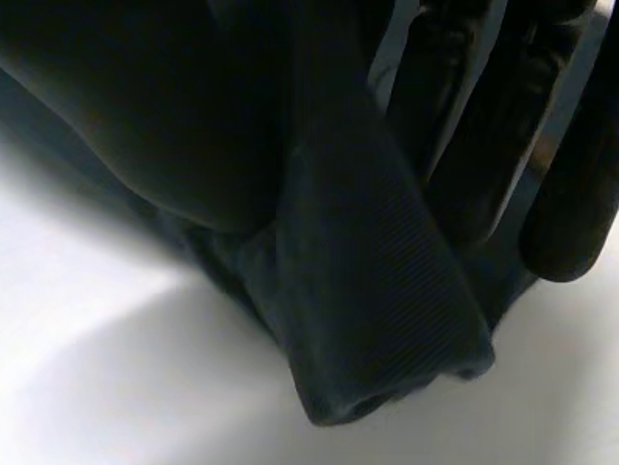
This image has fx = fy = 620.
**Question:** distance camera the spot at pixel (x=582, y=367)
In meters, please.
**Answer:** 0.141 m, roughly.

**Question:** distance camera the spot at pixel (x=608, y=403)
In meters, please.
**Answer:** 0.133 m, roughly.

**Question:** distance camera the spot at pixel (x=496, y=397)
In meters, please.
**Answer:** 0.132 m, roughly.

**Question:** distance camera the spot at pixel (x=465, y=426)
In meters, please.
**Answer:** 0.125 m, roughly.

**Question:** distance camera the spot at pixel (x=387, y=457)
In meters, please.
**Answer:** 0.118 m, roughly.

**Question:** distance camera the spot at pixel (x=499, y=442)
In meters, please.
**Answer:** 0.122 m, roughly.

